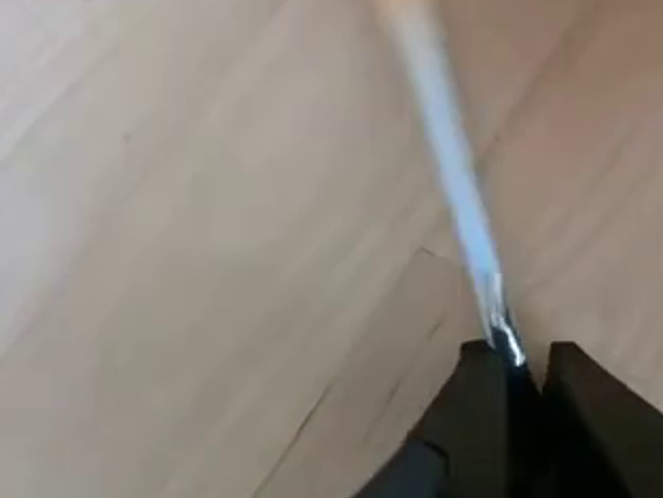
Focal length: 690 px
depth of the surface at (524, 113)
Approximately 10.0 centimetres
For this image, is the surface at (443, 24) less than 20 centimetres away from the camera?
Yes
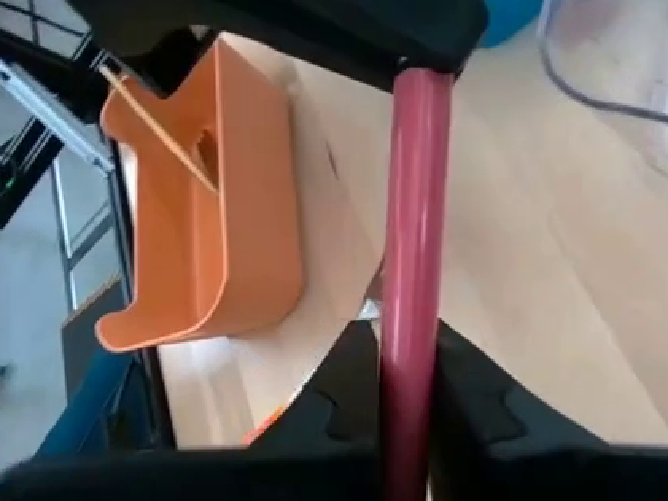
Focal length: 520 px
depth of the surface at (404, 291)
Approximately 8.1 centimetres
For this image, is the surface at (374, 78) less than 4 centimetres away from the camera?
No
